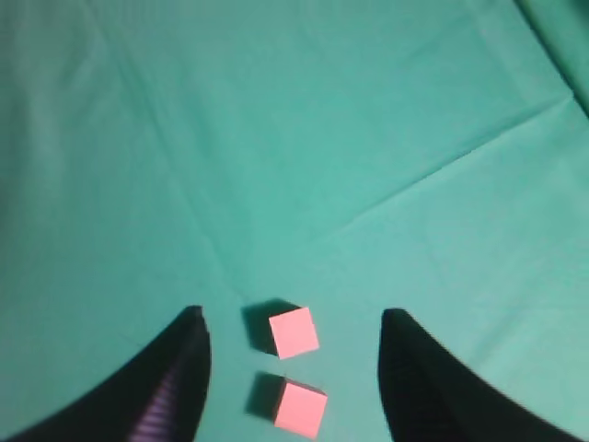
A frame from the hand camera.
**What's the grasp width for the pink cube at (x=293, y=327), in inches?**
Close to 1.2 inches.

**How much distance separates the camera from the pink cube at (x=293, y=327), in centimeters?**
It's 33.9 centimeters away.

